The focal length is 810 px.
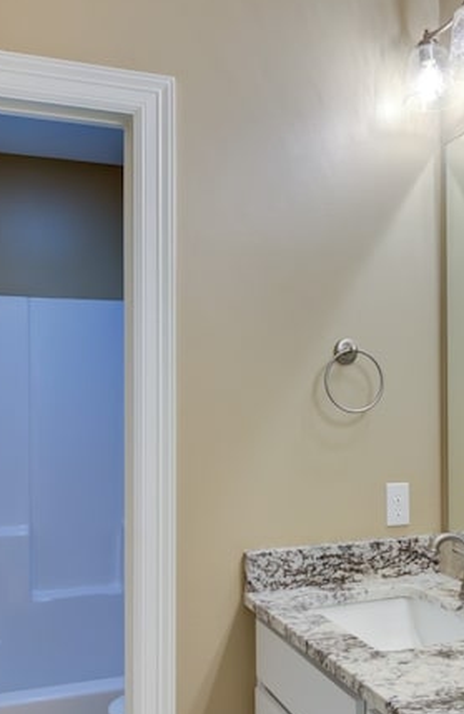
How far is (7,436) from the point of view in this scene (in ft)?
11.4

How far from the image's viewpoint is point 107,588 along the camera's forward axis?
349 cm

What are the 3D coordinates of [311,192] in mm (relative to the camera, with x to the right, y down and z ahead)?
(205, -408, 2011)

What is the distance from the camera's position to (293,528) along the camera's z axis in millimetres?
1960

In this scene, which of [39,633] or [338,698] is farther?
[39,633]

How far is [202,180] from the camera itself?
6.33ft

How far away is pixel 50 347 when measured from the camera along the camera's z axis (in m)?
3.54

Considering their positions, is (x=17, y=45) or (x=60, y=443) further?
(x=60, y=443)

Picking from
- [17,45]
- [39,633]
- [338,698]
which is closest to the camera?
[338,698]

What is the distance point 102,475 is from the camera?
3557mm

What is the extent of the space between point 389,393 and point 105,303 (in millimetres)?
1823

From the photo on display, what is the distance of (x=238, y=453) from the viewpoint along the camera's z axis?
1927mm

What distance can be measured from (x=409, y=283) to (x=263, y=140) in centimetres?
52

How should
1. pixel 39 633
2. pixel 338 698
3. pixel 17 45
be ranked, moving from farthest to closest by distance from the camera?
pixel 39 633, pixel 17 45, pixel 338 698

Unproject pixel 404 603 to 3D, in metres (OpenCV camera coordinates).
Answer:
(0.41, 0.58, 1.85)

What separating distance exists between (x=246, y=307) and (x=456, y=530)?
79 centimetres

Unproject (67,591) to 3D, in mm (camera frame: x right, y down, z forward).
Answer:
(-682, 995, 3470)

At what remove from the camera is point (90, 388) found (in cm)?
358

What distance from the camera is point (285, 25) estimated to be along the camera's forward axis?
2018mm

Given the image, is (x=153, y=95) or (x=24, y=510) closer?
(x=153, y=95)

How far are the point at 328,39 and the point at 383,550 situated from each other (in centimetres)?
130

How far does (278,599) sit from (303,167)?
105 centimetres

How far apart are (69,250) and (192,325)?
1746mm
